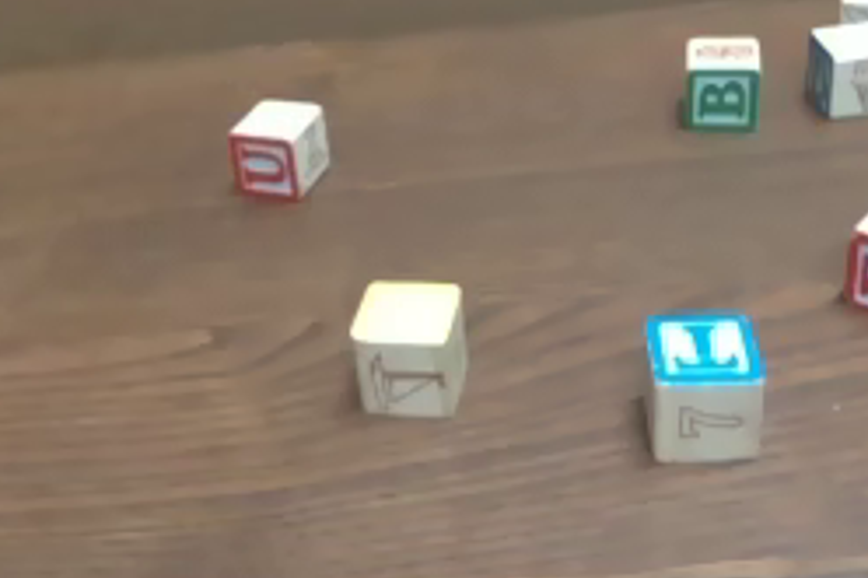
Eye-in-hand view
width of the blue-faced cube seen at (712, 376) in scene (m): 0.029
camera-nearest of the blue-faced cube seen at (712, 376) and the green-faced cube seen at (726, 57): blue-faced cube
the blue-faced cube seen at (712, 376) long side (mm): 42
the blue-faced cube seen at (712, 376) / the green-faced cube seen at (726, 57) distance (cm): 20.2
